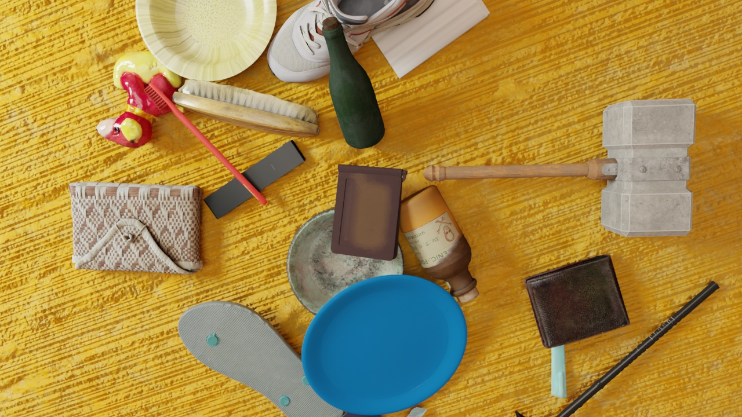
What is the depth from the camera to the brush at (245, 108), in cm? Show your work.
Edge pixels: (174, 93), (318, 125)
True size parallel to the image plane ~ 19.5 cm
Apparent size = sqrt((318 - 174)**2 + (125 - 93)**2) = 148 px
Focal length ~ 530 px
Depth = focal length * true size / apparent size = 530 * 19.5 / 148 = 69.8 cm
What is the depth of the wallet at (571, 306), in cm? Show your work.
Edge pixels: (533, 314), (620, 288)
True size parallel to the image plane ~ 12.0 cm
Apparent size = sqrt((620 - 533)**2 + (314 - 288)**2) = 91 px
Depth = focal length * true size / apparent size = 530 * 12.0 / 91 = 69.9 cm
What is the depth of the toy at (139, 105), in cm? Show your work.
Edge pixels: (149, 52), (111, 141)
True size parallel to the image plane ~ 13.0 cm
Apparent size = sqrt((149 - 111)**2 + (141 - 52)**2) = 97 px
Depth = focal length * true size / apparent size = 530 * 13.0 / 97 = 71.0 cm
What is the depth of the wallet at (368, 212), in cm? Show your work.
Edge pixels: (372, 166), (364, 257)
True size parallel to the image plane ~ 11.6 cm
Apparent size = sqrt((372 - 364)**2 + (257 - 166)**2) = 91 px
Depth = focal length * true size / apparent size = 530 * 11.6 / 91 = 67.6 cm
